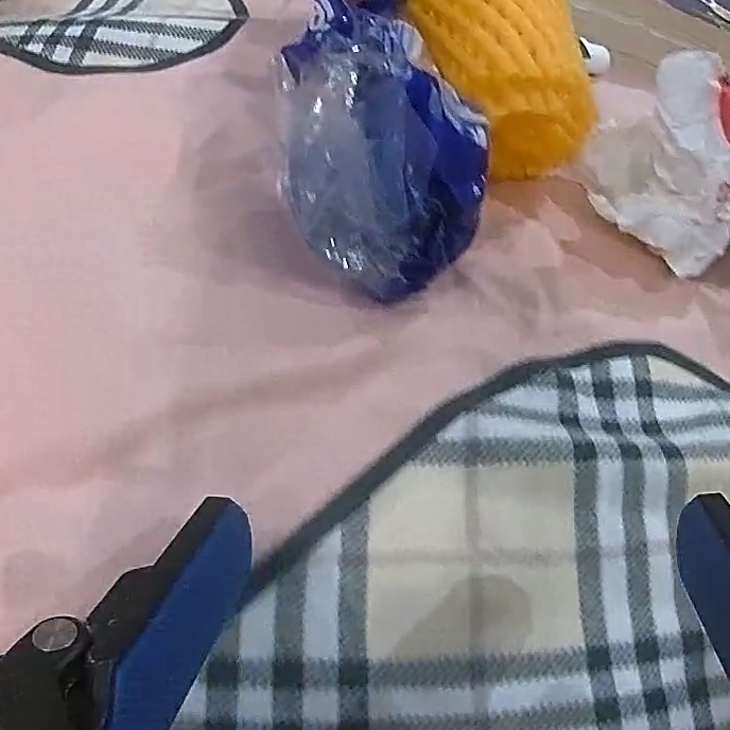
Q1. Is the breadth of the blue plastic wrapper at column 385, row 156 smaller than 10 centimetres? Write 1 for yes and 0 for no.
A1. 1

